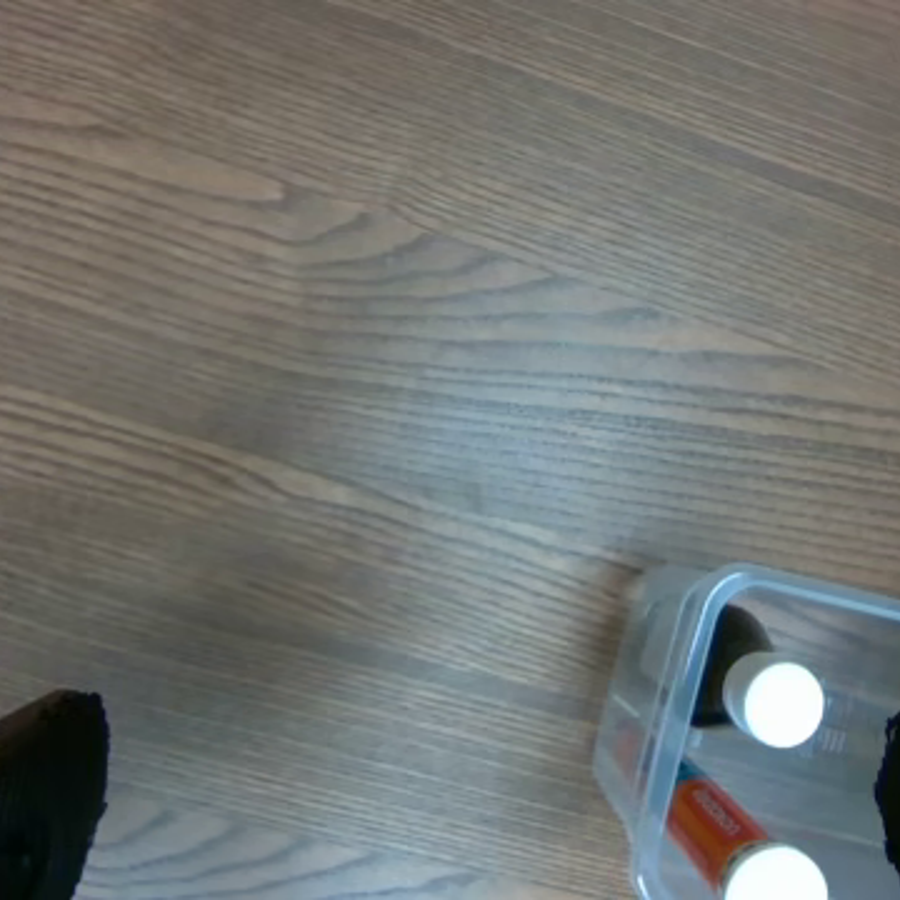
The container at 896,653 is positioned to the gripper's right.
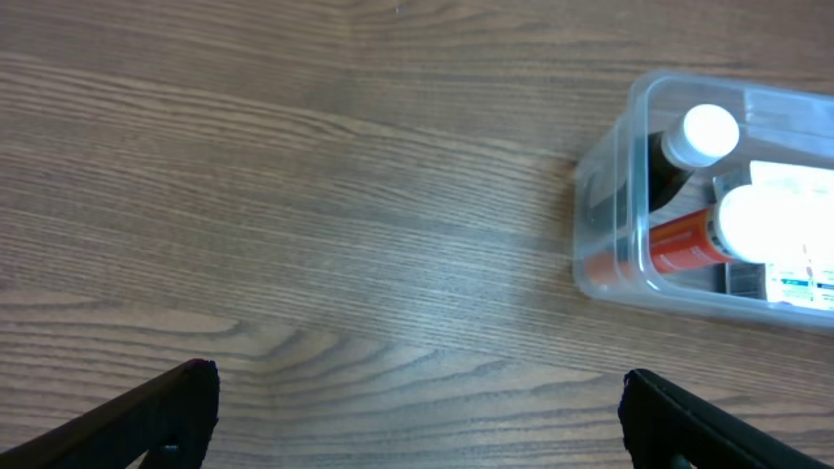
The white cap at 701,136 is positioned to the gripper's right.
